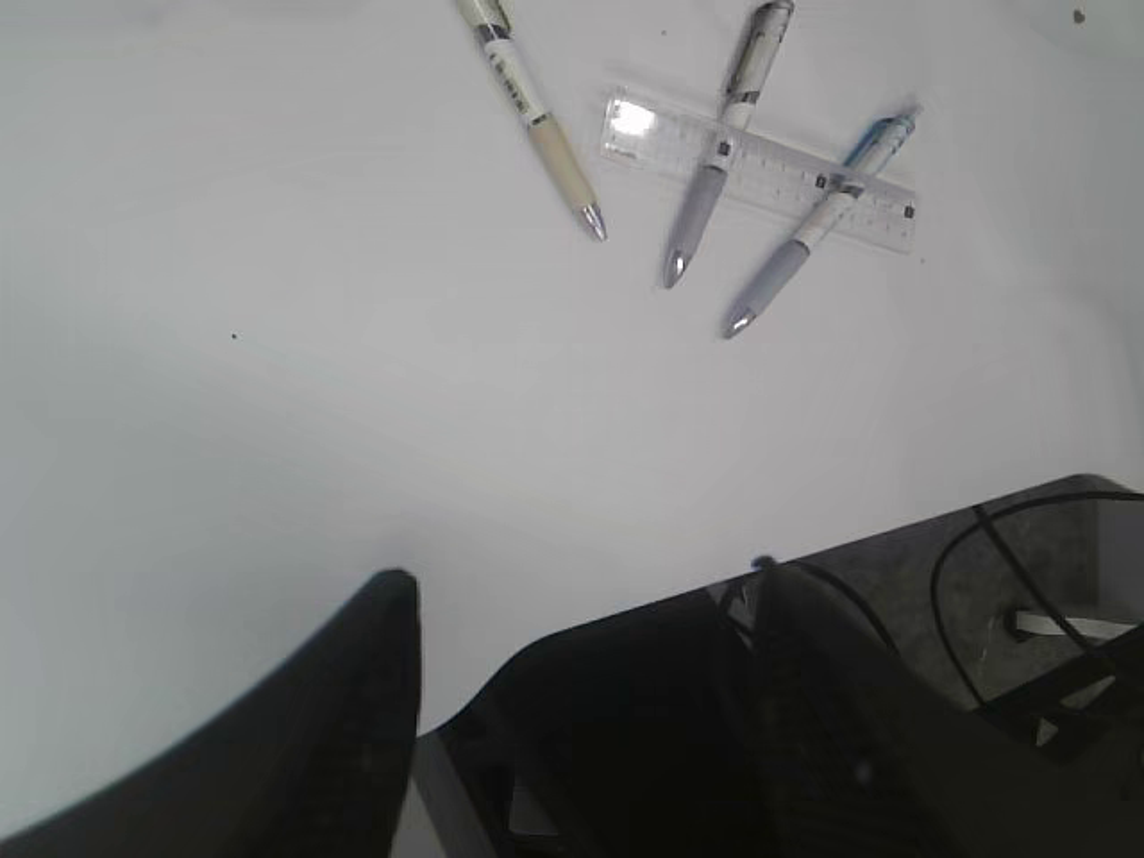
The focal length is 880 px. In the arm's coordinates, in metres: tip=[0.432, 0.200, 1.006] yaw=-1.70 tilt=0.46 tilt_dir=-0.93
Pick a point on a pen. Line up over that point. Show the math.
Pen: at (510, 70)
Going straight down, the gripper lands at: (376, 450)
Error right in the picture ≈ 0.051 m
Error up in the picture ≈ 0.149 m
Picture right, in the arm's axes = (cos(yaw), sin(yaw)) = (cos(-1.70), sin(-1.70)) = (-0.129, -0.992)
Picture up, in the arm's axes = (-sin(yaw), cos(yaw)) = (0.992, -0.129)
Move = error right × picture right + error up × picture up = 0.051 × (-0.129, -0.992) + 0.149 × (0.992, -0.129) = (0.141, -0.070) m
Target = tip + move = (0.432, 0.200) + (0.141, -0.070) = (0.573, 0.130) m
Distance to move = √(0.141² + (-0.070)²) = 0.157 m
Lined up already (within 0.02 m)? 0.157 ≥ 0.02, so no
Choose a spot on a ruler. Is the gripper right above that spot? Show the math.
Ruler: at (649, 134)
Going straight down, the gripper lands at: (376, 450)
Error right in the picture ≈ 0.115 m
Error up in the picture ≈ 0.132 m
Picture right, in the arm's axes = (cos(yaw), sin(yaw)) = (cos(-1.70), sin(-1.70)) = (-0.129, -0.992)
Picture up, in the arm's axes = (-sin(yaw), cos(yaw)) = (0.992, -0.129)
Move = error right × picture right + error up × picture up = 0.115 × (-0.129, -0.992) + 0.132 × (0.992, -0.129) = (0.116, -0.131) m
Target = tip + move = (0.432, 0.200) + (0.116, -0.131) = (0.548, 0.069) m
Distance to move = √(0.116² + (-0.131)²) = 0.175 m
Lined up (within 0.02 m)? 0.175 ≥ 0.02, so no
